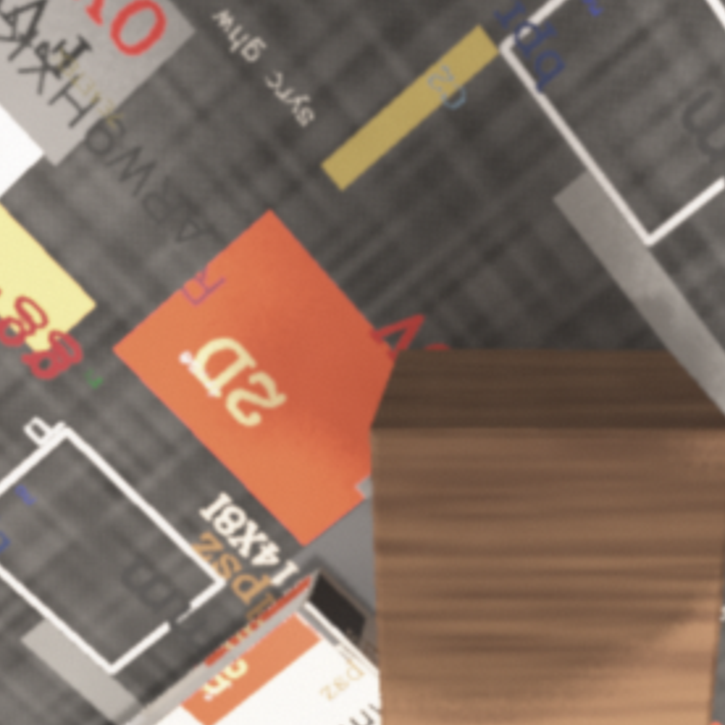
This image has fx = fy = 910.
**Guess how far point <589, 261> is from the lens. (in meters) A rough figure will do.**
0.19 meters

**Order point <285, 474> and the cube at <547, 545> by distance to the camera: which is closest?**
the cube at <547, 545>

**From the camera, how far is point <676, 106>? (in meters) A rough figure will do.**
0.18 meters

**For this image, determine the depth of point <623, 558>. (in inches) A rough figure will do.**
6 inches

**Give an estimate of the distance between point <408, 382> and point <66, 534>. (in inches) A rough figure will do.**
4 inches

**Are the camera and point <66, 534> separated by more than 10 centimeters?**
yep

